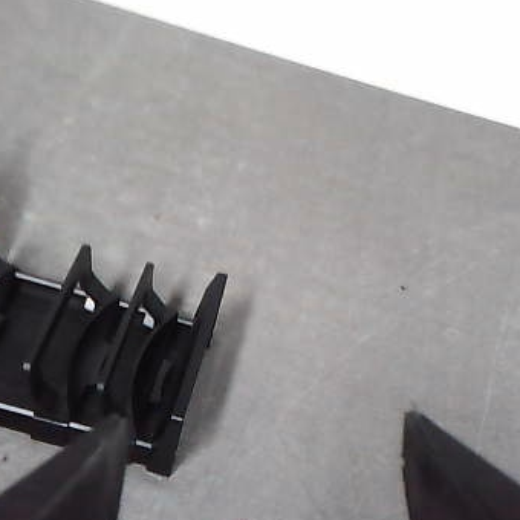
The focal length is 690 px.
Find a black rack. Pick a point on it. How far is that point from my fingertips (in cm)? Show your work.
Where the fingertips would meet: pixel (268, 437), depth ~ 12.3 cm
Black rack: pixel (58, 366), depth ~ 46.6 cm
Ahead = object depth - fingertip depth = 46.6 - 12.3 = 34.3 cm
Right of the fingertips ~ -13.9 cm
Down from the fingertips ~ 3.4 cm
Total distance = sqrt(ahead**2 + right**2 + down**2) = sqrt(34.3**2 + (-13.9)**2 + 3.4**2) = 37.2 cm
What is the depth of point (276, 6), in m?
0.754
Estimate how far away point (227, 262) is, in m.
0.583
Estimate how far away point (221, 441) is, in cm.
48.0
